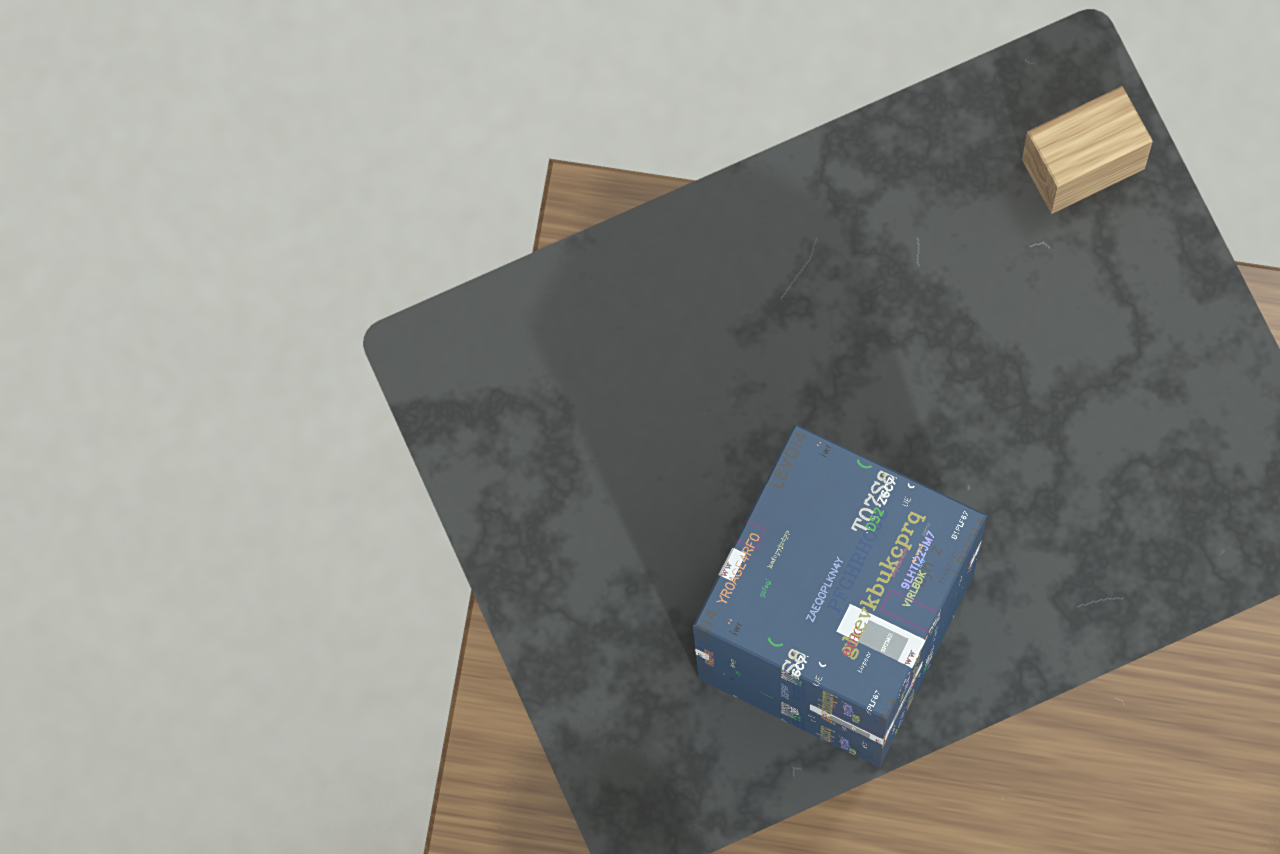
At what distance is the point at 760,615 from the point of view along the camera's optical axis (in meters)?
1.335

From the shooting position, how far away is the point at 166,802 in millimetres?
2175

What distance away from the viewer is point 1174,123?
88.53 inches

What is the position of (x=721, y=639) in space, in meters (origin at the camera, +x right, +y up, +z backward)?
(0.027, -0.071, -1.334)

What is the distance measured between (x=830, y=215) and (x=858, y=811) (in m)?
0.220

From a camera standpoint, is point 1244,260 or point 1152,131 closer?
point 1152,131

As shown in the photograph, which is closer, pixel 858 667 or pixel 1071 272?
pixel 858 667

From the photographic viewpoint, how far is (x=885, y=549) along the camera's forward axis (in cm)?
133.9

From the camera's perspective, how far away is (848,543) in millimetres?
1340

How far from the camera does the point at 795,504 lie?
52.91 inches

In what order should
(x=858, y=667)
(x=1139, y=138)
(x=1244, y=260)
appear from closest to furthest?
(x=858, y=667)
(x=1139, y=138)
(x=1244, y=260)

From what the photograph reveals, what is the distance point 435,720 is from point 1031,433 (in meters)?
0.789

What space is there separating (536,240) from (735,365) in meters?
0.088

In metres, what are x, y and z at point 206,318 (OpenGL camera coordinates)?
(-0.242, 0.060, -2.240)

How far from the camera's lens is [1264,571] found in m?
1.434

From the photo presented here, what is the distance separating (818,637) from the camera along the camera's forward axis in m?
1.333

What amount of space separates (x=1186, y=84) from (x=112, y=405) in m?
0.626

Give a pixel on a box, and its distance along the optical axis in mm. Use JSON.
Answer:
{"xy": [837, 594], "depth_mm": 1336}
